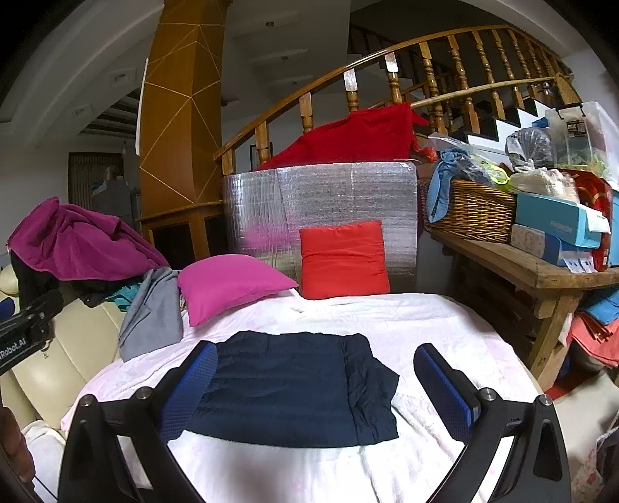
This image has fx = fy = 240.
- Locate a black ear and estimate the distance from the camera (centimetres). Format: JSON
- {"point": null, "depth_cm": null}
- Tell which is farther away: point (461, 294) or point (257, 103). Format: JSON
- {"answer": "point (257, 103)"}
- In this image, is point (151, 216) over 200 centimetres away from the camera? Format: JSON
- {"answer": false}
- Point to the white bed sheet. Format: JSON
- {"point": [426, 325]}
